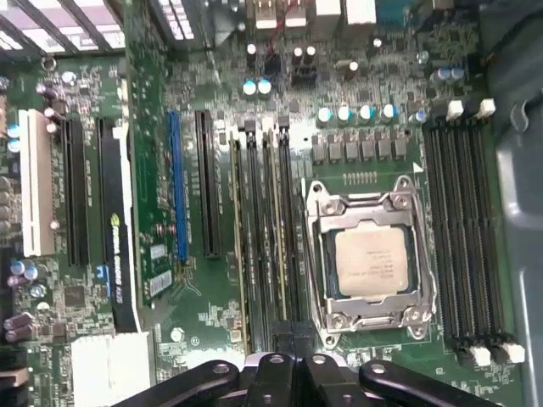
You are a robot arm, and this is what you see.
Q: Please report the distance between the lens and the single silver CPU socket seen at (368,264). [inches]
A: 8.0 inches
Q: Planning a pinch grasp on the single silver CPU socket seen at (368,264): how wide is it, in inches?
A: 1.7 inches
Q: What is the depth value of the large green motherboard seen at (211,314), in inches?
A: 8.1 inches
